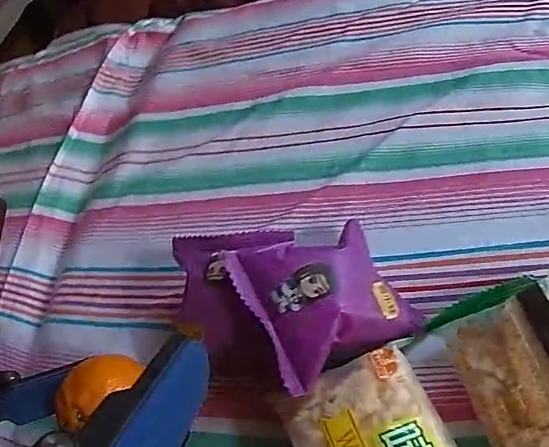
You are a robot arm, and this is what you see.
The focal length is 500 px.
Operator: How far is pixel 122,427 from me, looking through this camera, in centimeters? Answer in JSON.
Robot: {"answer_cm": 8.8}
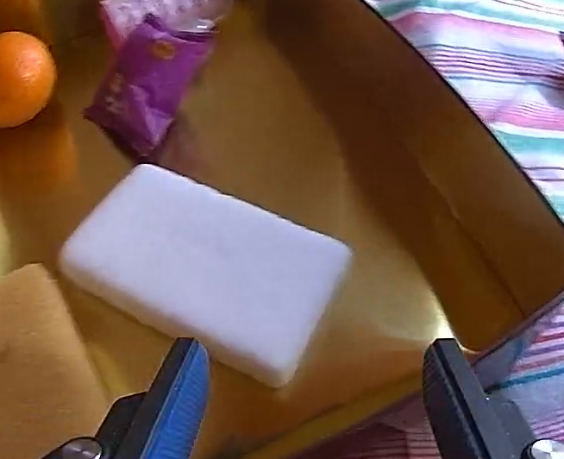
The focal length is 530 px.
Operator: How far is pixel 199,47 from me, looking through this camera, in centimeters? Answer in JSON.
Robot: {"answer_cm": 23.3}
